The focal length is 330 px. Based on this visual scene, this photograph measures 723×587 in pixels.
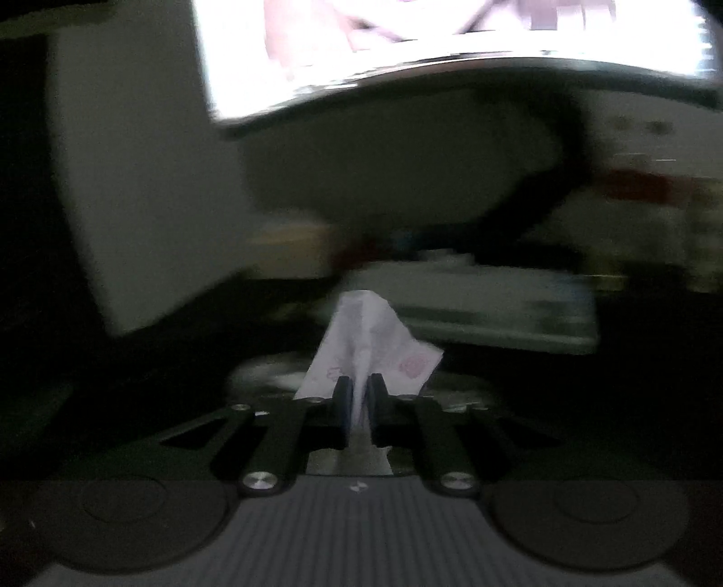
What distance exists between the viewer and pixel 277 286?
542 mm

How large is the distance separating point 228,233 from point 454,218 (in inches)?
22.30

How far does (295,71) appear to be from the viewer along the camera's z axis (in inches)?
12.40

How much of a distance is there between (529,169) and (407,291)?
30.5 cm

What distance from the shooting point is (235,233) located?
81.6cm

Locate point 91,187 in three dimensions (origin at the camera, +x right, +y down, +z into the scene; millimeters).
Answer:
(-856, -363, 799)

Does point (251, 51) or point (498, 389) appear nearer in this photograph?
point (498, 389)

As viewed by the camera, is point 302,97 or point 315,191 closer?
point 302,97

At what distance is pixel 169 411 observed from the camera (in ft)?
0.953

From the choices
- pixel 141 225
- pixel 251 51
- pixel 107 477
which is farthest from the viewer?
pixel 141 225

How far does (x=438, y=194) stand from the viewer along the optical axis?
559 mm

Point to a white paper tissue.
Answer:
(371, 342)

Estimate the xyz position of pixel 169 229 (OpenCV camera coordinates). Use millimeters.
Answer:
(-561, -213, 894)

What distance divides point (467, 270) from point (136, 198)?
3.063ft

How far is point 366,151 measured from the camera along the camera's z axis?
584 millimetres

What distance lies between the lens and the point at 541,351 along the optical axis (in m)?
0.288

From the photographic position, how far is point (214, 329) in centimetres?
43.8

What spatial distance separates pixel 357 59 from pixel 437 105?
0.257 metres
